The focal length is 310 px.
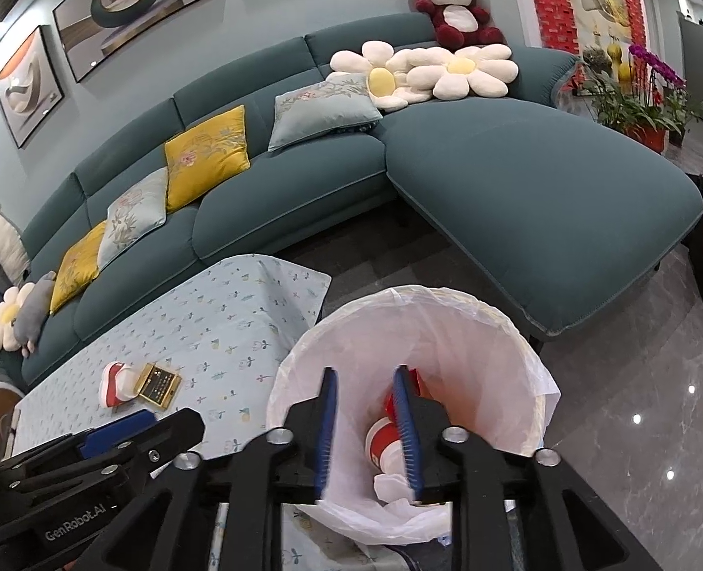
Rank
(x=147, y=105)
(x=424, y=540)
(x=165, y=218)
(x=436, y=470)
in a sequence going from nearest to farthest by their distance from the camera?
(x=436, y=470) < (x=424, y=540) < (x=165, y=218) < (x=147, y=105)

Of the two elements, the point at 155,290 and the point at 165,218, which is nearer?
the point at 155,290

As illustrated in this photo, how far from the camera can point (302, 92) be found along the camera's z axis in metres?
1.054

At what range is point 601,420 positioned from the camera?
0.479 m

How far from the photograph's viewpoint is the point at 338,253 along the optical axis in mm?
1190

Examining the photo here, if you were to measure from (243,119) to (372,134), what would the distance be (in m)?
0.580

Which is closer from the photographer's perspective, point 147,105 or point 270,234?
point 270,234

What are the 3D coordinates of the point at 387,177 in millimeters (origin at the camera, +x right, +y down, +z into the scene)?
(111, -346, 939)

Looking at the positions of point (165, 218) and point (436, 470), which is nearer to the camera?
point (436, 470)

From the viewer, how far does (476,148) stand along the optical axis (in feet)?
2.122

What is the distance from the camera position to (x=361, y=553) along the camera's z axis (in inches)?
8.09

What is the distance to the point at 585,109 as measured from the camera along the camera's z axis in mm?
1155

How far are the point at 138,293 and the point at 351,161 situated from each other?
839 mm

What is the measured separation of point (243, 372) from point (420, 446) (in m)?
0.312

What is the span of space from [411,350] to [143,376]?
399 millimetres

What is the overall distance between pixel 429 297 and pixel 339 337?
106 millimetres

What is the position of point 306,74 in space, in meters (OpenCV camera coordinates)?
(-0.225, -1.014, 1.214)

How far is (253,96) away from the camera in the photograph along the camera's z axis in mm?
1190

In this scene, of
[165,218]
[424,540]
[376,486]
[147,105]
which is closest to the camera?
[424,540]

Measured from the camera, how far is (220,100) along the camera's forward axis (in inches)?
46.30

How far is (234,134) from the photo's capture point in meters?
1.078

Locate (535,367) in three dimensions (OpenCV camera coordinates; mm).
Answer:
(153, 67, 218)

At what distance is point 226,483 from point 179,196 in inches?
49.53
